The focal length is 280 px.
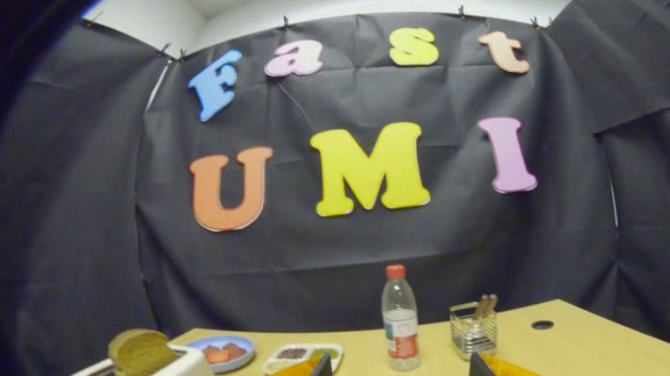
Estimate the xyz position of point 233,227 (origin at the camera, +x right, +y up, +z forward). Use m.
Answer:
(-0.338, -0.130, 0.879)

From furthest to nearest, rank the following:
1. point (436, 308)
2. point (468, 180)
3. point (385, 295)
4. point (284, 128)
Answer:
point (284, 128)
point (468, 180)
point (436, 308)
point (385, 295)

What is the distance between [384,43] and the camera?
3.192 feet

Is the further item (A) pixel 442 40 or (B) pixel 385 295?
(A) pixel 442 40

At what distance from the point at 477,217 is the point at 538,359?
1.829 ft

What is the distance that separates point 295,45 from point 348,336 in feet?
3.88

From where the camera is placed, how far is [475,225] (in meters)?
0.78

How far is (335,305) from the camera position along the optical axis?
2.557 feet

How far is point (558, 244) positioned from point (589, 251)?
139 millimetres

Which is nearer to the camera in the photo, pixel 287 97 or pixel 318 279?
pixel 318 279

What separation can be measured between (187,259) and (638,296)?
62.55 inches

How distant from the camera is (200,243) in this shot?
874mm

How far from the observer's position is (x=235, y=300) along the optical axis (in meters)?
0.82

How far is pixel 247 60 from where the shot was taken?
103.0 centimetres

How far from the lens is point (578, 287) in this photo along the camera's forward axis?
643mm

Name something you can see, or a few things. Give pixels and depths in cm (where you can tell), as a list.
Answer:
- white tray (302, 357)
- wire holder (473, 329)
- blue dish (221, 352): 52.6 cm
- wooden table (629, 359): 15.6 cm
- red cap (396, 272): 44.0 cm

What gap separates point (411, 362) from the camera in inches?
15.35

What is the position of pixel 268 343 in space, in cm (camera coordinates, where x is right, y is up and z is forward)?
(-20.0, -43.9, 61.2)
